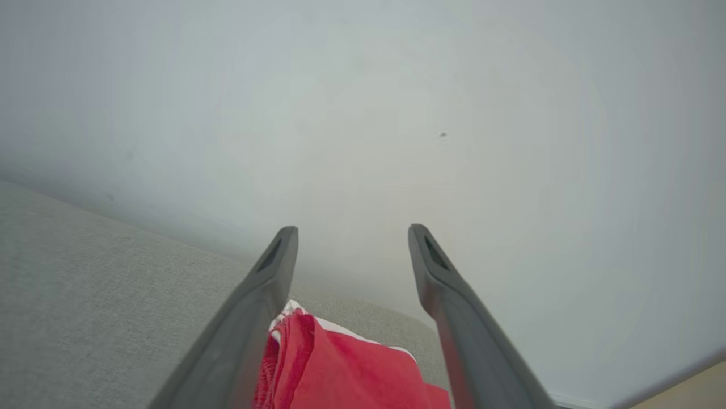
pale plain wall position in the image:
(363, 85)
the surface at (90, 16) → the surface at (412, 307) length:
597 millimetres
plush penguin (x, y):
not visible
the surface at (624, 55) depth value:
294 millimetres
